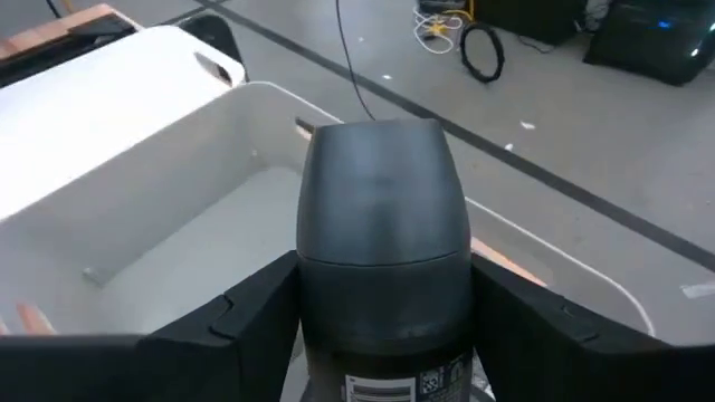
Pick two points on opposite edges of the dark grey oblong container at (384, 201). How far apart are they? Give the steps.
Actual size ~ 4.3 cm
Edges: (298, 263), (471, 259)
Size in pixels = sqrt((471 - 298)**2 + (263 - 259)**2) = 173 px
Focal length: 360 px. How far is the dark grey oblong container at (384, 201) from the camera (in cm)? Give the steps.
Distance from the camera = focal length * actual size / size in pixels = 360 * 4.3 / 173 = 8.9 cm
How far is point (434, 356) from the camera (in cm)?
7.9
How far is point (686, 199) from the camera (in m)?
1.358
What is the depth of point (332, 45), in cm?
205.4
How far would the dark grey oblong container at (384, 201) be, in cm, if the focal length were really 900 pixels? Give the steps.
Distance from the camera = focal length * actual size / size in pixels = 900 * 4.3 / 173 = 22.4 cm
